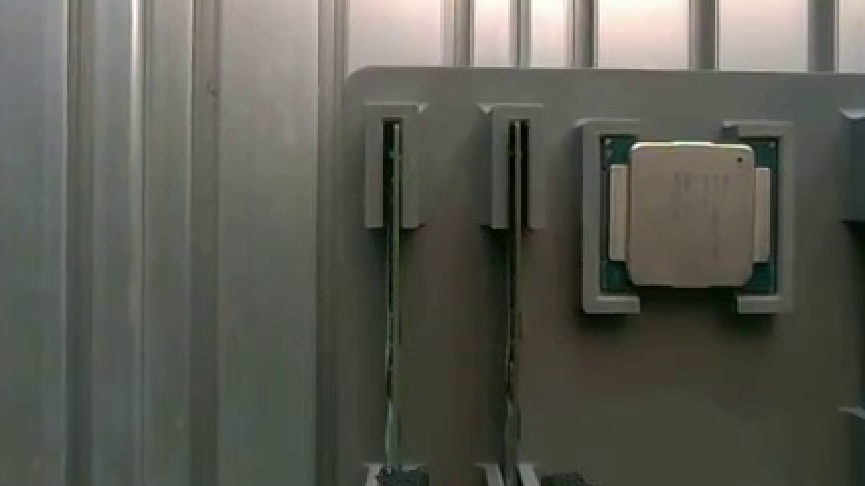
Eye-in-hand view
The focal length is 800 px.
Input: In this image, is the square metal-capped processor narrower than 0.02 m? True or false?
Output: False
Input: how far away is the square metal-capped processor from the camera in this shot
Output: Close to 0.237 m.
